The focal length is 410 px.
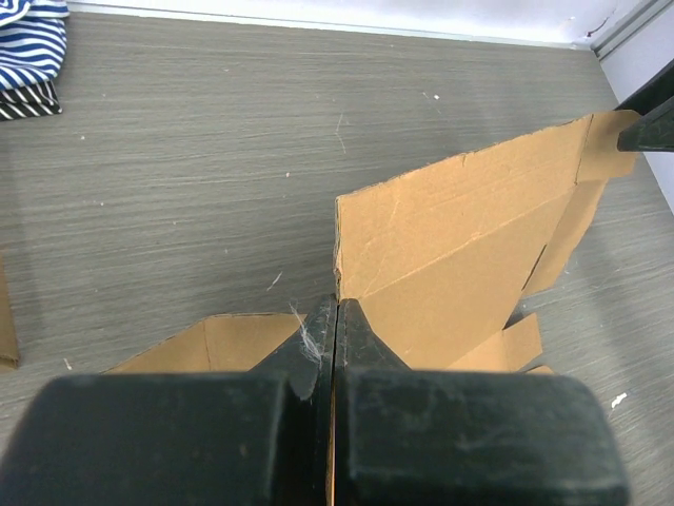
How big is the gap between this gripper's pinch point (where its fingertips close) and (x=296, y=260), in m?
0.28

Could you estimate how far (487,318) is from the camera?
0.40 metres

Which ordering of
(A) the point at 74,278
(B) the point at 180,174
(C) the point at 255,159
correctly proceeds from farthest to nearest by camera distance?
(C) the point at 255,159, (B) the point at 180,174, (A) the point at 74,278

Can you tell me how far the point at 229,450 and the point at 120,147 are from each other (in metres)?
0.44

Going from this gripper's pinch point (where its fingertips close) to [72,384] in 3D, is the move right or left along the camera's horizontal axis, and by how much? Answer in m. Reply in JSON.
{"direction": "left", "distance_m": 0.020}

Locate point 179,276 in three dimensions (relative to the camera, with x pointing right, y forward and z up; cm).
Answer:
(-14.7, 38.2, -2.0)

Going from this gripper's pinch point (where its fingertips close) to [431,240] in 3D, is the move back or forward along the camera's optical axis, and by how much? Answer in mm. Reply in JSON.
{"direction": "forward", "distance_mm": 86}

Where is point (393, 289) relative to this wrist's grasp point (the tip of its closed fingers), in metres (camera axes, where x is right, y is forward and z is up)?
(0.033, 0.080, -0.002)

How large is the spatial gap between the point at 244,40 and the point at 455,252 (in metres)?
0.40

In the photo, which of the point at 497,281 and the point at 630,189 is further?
the point at 630,189

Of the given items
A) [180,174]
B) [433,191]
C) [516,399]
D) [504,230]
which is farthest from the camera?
[180,174]

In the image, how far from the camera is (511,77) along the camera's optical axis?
0.64 m

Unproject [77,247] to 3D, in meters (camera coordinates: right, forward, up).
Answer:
(-0.230, 0.361, 0.007)

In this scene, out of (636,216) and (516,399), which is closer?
(516,399)

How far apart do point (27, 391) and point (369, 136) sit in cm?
42.4

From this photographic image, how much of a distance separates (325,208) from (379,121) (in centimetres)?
15.1

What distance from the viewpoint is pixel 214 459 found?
3.1cm

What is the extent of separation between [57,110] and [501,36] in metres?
0.65

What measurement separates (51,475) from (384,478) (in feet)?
0.08

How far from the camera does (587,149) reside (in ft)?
1.06

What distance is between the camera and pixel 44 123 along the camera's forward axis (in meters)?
0.39

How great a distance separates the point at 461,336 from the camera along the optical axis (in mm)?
383

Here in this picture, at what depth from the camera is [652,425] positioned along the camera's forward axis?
0.51m

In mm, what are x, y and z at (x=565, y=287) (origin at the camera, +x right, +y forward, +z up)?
(299, 537, -43)

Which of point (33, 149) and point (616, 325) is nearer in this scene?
point (33, 149)

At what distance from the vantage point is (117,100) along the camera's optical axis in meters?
0.42

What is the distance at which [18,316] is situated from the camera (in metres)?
0.33
